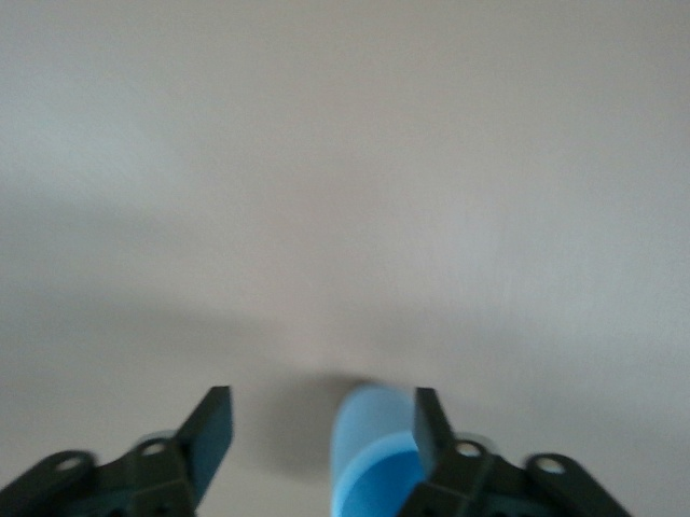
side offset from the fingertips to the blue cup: 0.9 inches right
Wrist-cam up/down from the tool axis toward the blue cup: down
